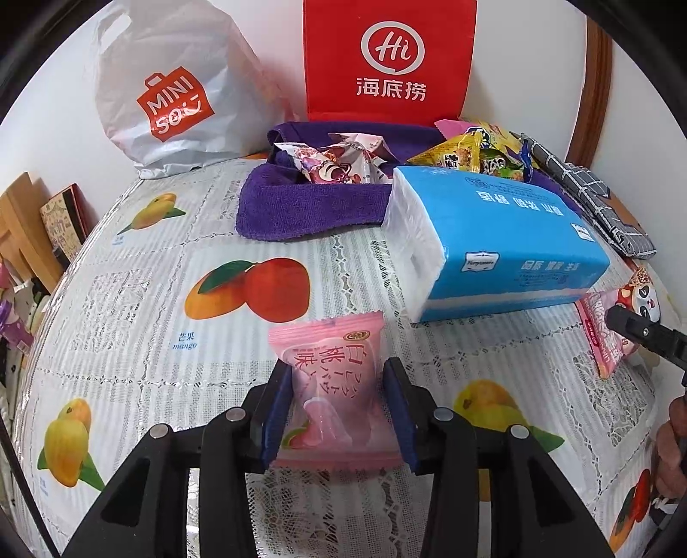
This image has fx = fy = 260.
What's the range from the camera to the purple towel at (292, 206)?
16.9 cm
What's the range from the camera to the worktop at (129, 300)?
15.0 cm
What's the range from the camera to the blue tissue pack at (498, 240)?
10.5 cm
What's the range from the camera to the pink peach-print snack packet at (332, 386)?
9.4 cm
